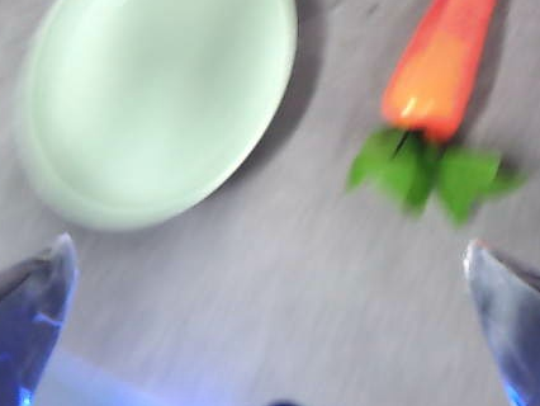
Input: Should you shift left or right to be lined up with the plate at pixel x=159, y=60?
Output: left
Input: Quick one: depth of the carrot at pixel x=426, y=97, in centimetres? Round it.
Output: ~28 cm
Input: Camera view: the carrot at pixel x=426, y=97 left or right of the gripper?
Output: right
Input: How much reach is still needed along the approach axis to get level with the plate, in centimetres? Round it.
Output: ~27 cm
